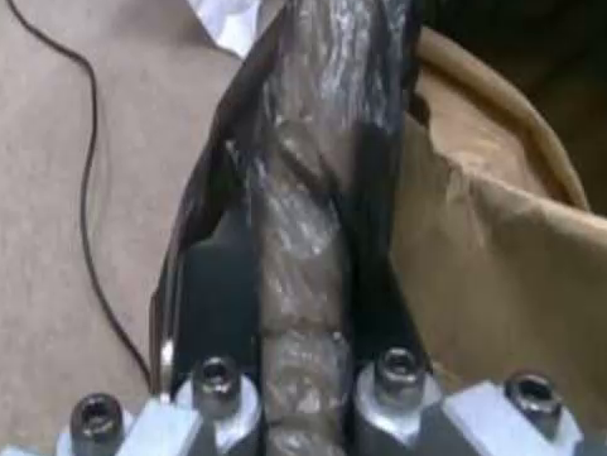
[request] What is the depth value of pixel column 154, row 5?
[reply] Depth: 934 mm.
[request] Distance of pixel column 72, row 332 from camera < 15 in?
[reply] nope
